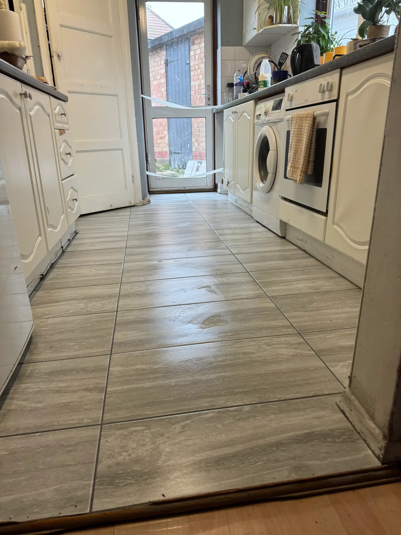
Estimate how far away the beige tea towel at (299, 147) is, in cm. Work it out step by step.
Edges: (303, 112), (299, 184)
Real span ≈ 37.6 cm
Apparent span = √((303 - 299)² + (184 - 112)²) = 72 px
Focal length ≈ 360 px
Depth = focal length × real span / apparent span = 360 × 37.6 / 72 = 188.0 cm
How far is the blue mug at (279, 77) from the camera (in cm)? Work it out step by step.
Edges: (271, 76), (288, 76)
Real span ≈ 12.2 cm
Apparent span = 288 - 271 = 17 px
Depth = focal length × real span / apparent span = 360 × 12.2 / 17 = 258.4 cm
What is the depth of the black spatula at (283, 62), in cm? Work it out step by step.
Edges: (285, 52), (278, 70)
Real span ≈ 15.9 cm
Apparent span = √((285 - 278)² + (70 - 52)²) = 19 px
Depth = focal length × real span / apparent span = 360 × 15.9 / 19 = 301.3 cm
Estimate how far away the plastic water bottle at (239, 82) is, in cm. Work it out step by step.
Edges: (238, 69), (238, 98)
Real span ≈ 28.5 cm
Apparent span = 98 - 69 = 29 px
Depth = focal length × real span / apparent span = 360 × 28.5 / 29 = 353.8 cm
